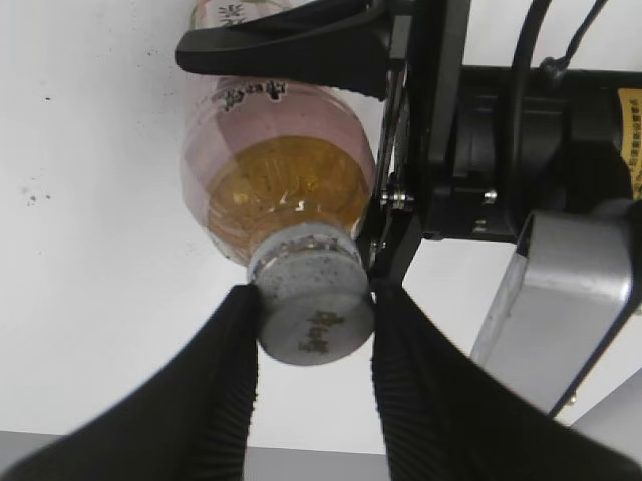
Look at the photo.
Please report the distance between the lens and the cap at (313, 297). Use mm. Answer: 111 mm.
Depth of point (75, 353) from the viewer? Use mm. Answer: 418 mm from the camera.
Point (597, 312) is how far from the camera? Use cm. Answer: That's 11.8 cm.
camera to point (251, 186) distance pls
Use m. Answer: It's 0.139 m away.
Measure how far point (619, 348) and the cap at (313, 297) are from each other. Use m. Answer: I get 0.570 m.
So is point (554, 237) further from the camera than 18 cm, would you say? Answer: No
